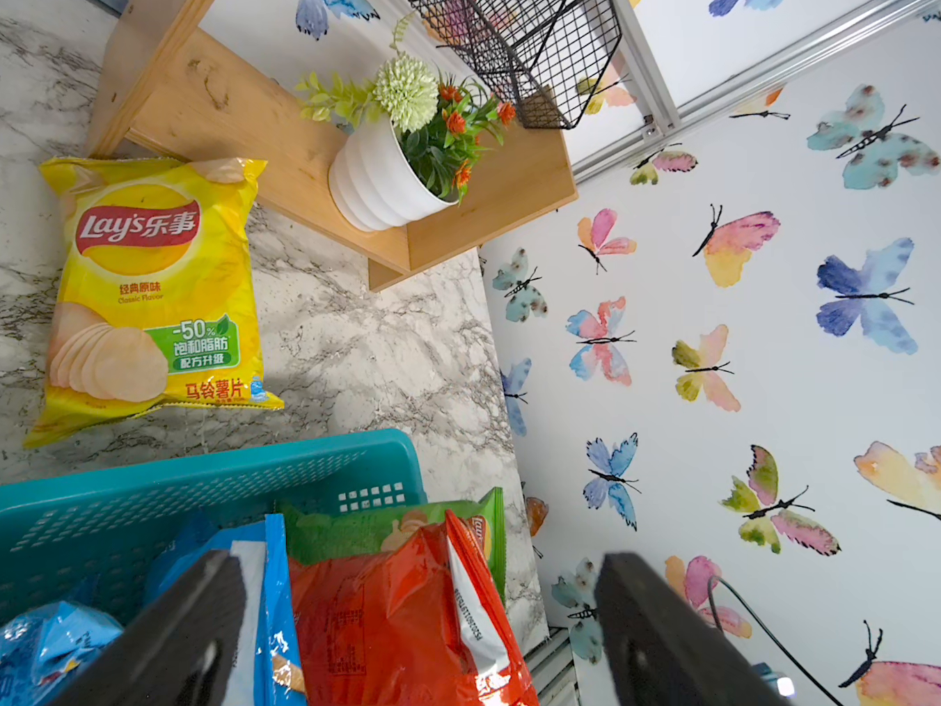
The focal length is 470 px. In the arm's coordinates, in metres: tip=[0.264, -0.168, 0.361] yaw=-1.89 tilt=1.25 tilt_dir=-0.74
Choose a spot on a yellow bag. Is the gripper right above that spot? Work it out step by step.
Yellow bag: at (155, 326)
Spot straight below the gripper: (87, 603)
Gap right in the picture ≈ 0.016 m
Gap up in the picture ≈ 0.156 m
Picture right, in the arm's axes = (cos(yaw), sin(yaw)) = (cos(-1.89), sin(-1.89)) = (-0.314, -0.949)
Picture up, in the arm's axes = (-sin(yaw), cos(yaw)) = (0.949, -0.314)
Move = gap right · picture right + gap up · picture up = 0.016 · (-0.314, -0.949) + 0.156 · (0.949, -0.314) = (0.143, -0.064) m
New position = tip + move = (0.264, -0.168) + (0.143, -0.064) = (0.407, -0.232) m
Distance to move = √(0.143² + (-0.064)²) = 0.157 m
Lined up (within 0.02 m)? 0.157 ≥ 0.02, so no
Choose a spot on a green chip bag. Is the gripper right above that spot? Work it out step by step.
Green chip bag: at (322, 538)
Spot straight below the gripper: (87, 603)
Gap right in the picture ≈ 0.197 m
Gap up in the picture ≈ 0.052 m
Picture right, in the arm's axes = (cos(yaw), sin(yaw)) = (cos(-1.89), sin(-1.89)) = (-0.314, -0.949)
Picture up, in the arm's axes = (-sin(yaw), cos(yaw)) = (0.949, -0.314)
Move = gap right · picture right + gap up · picture up = 0.197 · (-0.314, -0.949) + 0.052 · (0.949, -0.314) = (-0.013, -0.203) m
New position = tip + move = (0.264, -0.168) + (-0.013, -0.203) = (0.251, -0.371) m
Distance to move = √((-0.013)² + (-0.203)²) = 0.203 m
Lined up (within 0.02 m)? 0.203 ≥ 0.02, so no
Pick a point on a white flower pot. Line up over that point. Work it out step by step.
White flower pot: at (378, 190)
Spot straight below the gripper: (87, 603)
Gap right in the picture ≈ 0.157 m
Gap up in the picture ≈ 0.350 m
Picture right, in the arm's axes = (cos(yaw), sin(yaw)) = (cos(-1.89), sin(-1.89)) = (-0.314, -0.949)
Picture up, in the arm's axes = (-sin(yaw), cos(yaw)) = (0.949, -0.314)
Move = gap right · picture right + gap up · picture up = 0.157 · (-0.314, -0.949) + 0.350 · (0.949, -0.314) = (0.283, -0.259) m
New position = tip + move = (0.264, -0.168) + (0.283, -0.259) = (0.547, -0.427) m
Distance to move = √(0.283² + (-0.259)²) = 0.384 m
Lined up before moving (within 0.02 m)? 0.384 ≥ 0.02, so no
